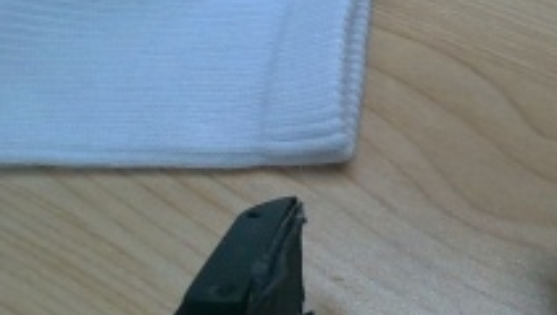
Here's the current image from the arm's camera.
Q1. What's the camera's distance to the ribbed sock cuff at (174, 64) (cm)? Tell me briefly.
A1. 16.1 centimetres or so.

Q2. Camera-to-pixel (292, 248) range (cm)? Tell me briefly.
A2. Approximately 8.8 centimetres.

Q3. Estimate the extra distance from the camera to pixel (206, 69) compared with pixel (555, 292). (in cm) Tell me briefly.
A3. Around 5.4 centimetres, I think.

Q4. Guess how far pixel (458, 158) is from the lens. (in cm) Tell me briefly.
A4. Maybe 12.6 centimetres.

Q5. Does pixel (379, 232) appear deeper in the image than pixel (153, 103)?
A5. no

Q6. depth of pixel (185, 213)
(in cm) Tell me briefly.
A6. It's roughly 13.6 centimetres from the lens.

